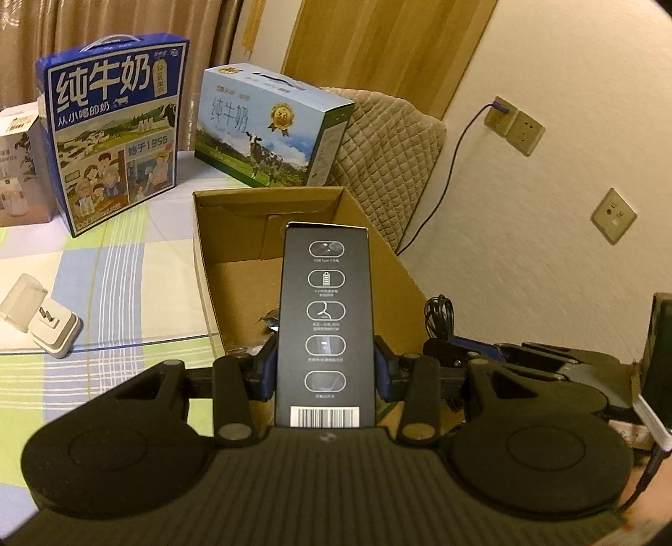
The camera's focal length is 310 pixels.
> Estimate how far from the lens the cardboard box near (x=395, y=269) is. Give it in inches. Digits only.
14
> How far off is the black box near (x=325, y=318) from whoever took this picture? Give it in inches. Digits only.
5
> What's the distance to pixel (x=259, y=392) from the camera position? Give it in inches. Digits only.
4
> Of pixel (x=326, y=32) and pixel (x=378, y=435), is the latter farther from the camera? Return a boolean.
False
> Let me know the depth of pixel (x=209, y=270). Give it in inches. Digits only.
17
> So how far away from us is pixel (x=203, y=151) in this picture? Give it in inches. Digits only.
23
